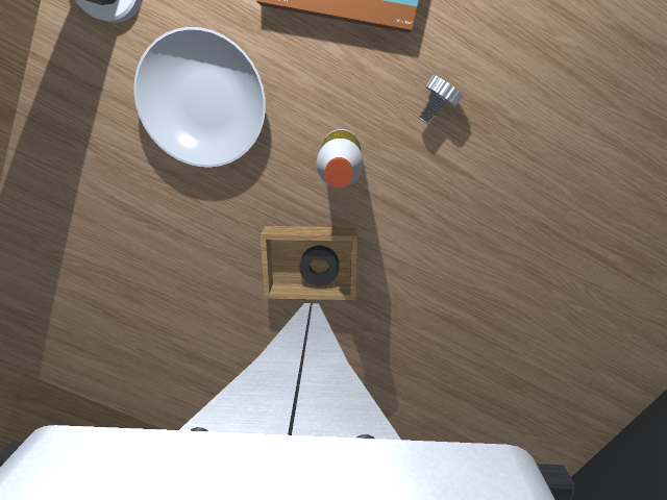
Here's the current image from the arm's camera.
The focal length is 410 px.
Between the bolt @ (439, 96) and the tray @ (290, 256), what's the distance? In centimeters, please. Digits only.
31.8
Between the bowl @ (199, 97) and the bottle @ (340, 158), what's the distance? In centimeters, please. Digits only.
26.4
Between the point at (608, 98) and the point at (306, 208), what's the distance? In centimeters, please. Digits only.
44.0
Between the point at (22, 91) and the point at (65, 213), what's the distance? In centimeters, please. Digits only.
17.8
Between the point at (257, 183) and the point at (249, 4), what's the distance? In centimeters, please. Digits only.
23.3
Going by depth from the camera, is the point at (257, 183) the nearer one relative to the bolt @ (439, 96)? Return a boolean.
false
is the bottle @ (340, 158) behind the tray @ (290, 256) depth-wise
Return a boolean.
false
